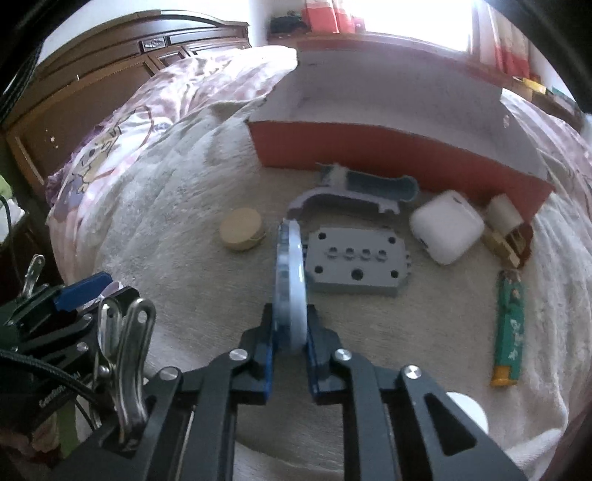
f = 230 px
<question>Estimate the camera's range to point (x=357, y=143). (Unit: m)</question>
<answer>0.140 metres</answer>
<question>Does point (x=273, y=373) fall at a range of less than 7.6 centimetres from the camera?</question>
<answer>no</answer>
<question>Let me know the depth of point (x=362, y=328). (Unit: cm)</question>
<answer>11.5 centimetres</answer>
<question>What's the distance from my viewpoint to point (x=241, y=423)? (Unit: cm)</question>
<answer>9.6 centimetres</answer>
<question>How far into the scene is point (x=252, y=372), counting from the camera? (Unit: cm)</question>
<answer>7.6 centimetres</answer>
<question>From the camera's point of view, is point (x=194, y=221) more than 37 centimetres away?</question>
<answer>no</answer>
